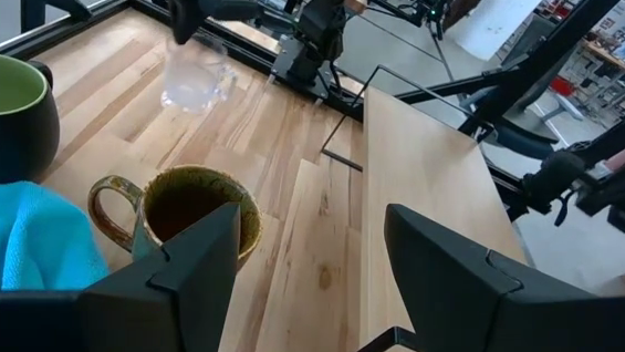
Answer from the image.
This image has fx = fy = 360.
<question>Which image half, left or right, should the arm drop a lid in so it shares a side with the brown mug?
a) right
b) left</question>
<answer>b) left</answer>
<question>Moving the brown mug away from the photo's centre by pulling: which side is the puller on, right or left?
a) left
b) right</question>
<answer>a) left</answer>
